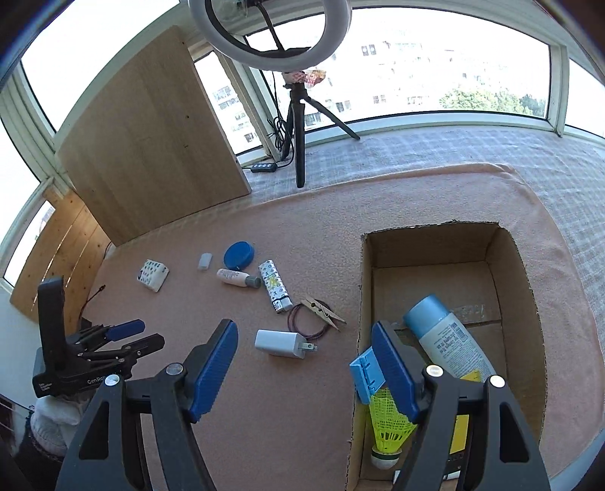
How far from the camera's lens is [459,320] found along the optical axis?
0.666 feet

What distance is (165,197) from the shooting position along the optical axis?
0.474m

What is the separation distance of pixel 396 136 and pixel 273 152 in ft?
0.922

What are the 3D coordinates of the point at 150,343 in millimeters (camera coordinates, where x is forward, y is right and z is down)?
(204, -168, 90)

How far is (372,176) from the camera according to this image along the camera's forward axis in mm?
377

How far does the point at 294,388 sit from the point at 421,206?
300 mm

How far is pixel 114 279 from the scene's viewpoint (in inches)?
19.66

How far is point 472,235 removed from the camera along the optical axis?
8.11 inches

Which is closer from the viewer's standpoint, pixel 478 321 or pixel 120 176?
pixel 478 321

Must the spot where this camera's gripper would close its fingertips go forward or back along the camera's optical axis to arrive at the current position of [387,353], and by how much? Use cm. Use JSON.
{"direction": "back", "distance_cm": 4.3}

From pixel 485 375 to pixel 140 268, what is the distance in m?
0.656

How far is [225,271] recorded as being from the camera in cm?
33.3

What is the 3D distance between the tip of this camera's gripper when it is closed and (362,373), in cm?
7.1

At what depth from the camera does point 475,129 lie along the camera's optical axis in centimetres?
38.5

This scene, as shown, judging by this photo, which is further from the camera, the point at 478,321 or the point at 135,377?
the point at 135,377

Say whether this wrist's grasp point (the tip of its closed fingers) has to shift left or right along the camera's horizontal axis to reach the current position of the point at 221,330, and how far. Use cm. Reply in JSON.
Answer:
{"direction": "left", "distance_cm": 3.8}

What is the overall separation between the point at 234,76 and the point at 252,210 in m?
0.292

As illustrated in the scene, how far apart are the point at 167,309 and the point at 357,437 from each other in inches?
14.18

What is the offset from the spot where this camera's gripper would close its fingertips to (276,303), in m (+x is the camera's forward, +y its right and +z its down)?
(0.157, -0.035, 0.015)

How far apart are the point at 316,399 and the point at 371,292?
0.437 feet

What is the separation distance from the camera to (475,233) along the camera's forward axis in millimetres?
203

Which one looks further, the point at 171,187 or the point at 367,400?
the point at 171,187

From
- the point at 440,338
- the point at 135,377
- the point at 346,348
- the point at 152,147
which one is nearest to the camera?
the point at 440,338

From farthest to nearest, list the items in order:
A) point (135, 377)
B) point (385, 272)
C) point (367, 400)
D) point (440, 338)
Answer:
point (135, 377) → point (385, 272) → point (440, 338) → point (367, 400)

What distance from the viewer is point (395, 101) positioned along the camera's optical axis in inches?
16.76

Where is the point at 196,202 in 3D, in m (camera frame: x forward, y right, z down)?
(0.484, -0.248, -0.138)

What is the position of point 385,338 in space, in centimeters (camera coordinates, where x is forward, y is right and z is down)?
(9.1, 3.5, 3.2)
